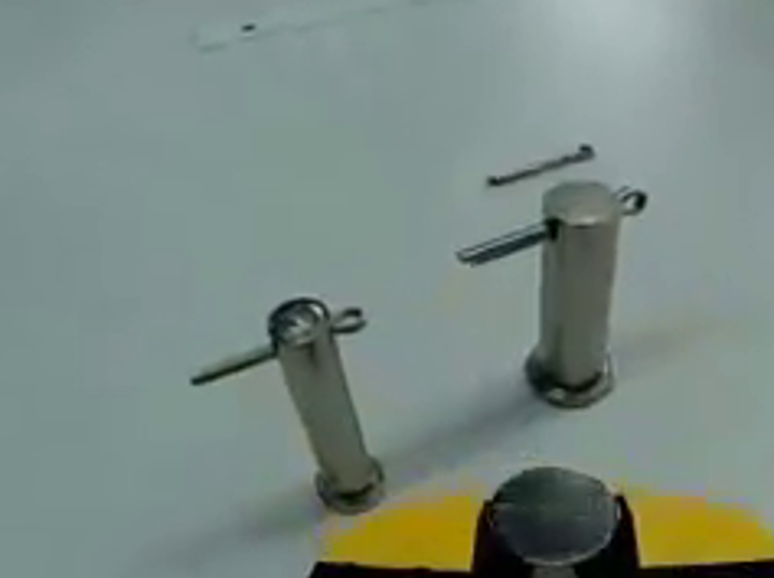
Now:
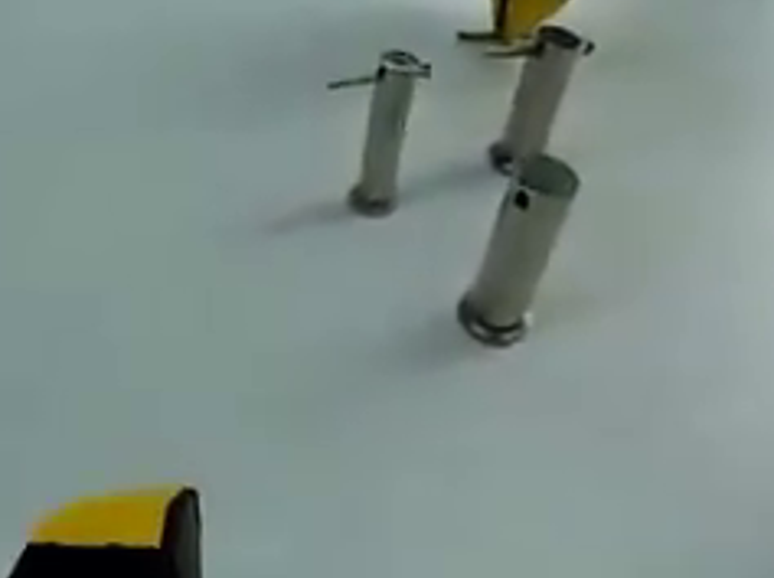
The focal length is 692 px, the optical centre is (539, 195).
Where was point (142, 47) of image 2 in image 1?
[82, 265]
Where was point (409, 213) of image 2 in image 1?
[407, 493]
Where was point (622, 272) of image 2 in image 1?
hidden
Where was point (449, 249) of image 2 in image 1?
hidden
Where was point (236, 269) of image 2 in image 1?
out of view
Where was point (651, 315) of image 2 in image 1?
out of view
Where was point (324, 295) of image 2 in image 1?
out of view
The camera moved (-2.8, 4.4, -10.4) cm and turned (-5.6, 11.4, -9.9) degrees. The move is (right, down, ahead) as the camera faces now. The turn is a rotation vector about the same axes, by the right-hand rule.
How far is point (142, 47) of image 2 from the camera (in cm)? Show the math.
Same point in image 1: (82, 265)
Lens distortion: too large to triangulate
Estimated depth ≈ 29.3 cm
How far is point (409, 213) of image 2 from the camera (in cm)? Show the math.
Same point in image 1: (407, 493)
Lens distortion: too large to triangulate
Estimated depth ≈ 26.5 cm
